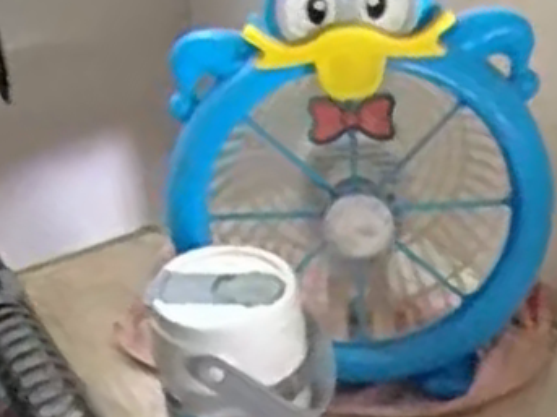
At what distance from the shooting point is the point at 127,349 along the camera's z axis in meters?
0.830

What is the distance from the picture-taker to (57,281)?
91.9 centimetres

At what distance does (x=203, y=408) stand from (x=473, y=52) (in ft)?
0.836

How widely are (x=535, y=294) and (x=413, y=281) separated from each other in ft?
0.275

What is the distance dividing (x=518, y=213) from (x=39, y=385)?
31.2cm

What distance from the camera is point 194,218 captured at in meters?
0.676

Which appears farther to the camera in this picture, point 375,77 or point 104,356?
point 104,356

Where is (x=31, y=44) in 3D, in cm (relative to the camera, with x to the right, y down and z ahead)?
(-25.9, -17.3, 117.0)

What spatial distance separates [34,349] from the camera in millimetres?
553

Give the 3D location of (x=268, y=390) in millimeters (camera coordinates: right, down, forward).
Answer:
(-5, 93, 584)

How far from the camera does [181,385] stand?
0.583 m

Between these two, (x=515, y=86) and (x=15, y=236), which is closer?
(x=515, y=86)

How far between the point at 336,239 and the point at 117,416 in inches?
7.88

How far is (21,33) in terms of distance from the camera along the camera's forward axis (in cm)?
115.4

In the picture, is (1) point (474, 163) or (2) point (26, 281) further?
(2) point (26, 281)

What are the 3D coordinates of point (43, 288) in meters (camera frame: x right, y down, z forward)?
(-0.192, 0.065, 0.914)

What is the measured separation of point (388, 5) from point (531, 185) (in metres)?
0.145

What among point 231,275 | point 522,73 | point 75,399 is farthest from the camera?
point 522,73

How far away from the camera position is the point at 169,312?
0.579 metres

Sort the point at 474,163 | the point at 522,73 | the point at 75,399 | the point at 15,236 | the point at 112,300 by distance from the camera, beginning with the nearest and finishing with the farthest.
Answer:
the point at 75,399
the point at 522,73
the point at 474,163
the point at 112,300
the point at 15,236

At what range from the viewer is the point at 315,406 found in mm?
609

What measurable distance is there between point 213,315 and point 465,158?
278 millimetres

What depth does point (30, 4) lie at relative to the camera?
1.135m
